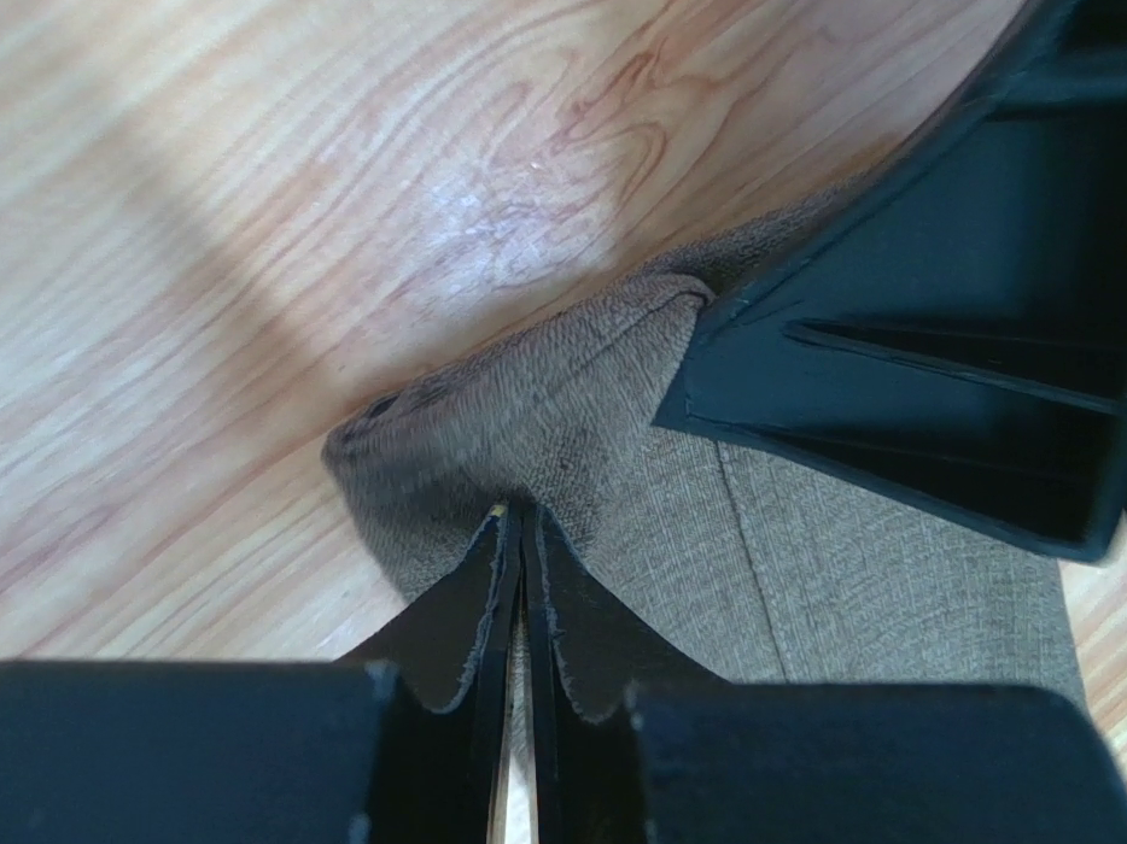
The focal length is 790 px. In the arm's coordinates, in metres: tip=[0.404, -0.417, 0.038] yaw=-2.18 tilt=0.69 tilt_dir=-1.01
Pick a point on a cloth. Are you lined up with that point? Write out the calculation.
Cloth: at (577, 400)
Where the gripper would land if it went straight down: (498, 497)
Gap right in the picture ~ 0.011 m
Gap up in the picture ~ 0.023 m
Picture right, in the arm's axes = (cos(yaw), sin(yaw)) = (cos(-2.18), sin(-2.18)) = (-0.572, -0.820)
Picture up, in the arm's axes = (-sin(yaw), cos(yaw)) = (0.820, -0.572)
Move = gap right * picture right + gap up * picture up = 0.011 * (-0.572, -0.820) + 0.023 * (0.820, -0.572) = (0.013, -0.022) m
Target = tip + move = (0.404, -0.417) + (0.013, -0.022) = (0.417, -0.439) m
Length of the move = sqrt(0.013**2 + (-0.022)**2) = 0.026 m
Lined up (within 0.02 m)? 0.026 >= 0.02, so no
